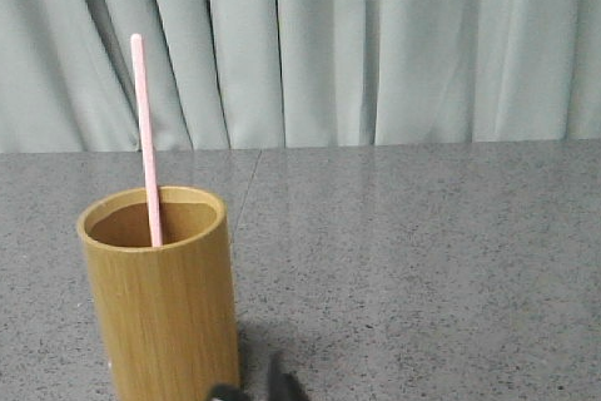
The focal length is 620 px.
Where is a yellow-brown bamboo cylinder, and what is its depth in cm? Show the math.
Pixel: (163, 298)
Endpoints: (98, 317), (234, 305)
Apparent span = sqrt((234 - 98)**2 + (317 - 305)**2) = 137 px
True span ~ 7.6 cm
Distance = focal length * true span / apparent span = 620 * 7.6 / 137 = 34.4 cm
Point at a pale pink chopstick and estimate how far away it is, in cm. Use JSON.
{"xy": [138, 50], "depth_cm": 32.9}
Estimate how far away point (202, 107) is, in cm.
75.4
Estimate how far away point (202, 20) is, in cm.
71.2
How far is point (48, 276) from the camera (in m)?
0.547
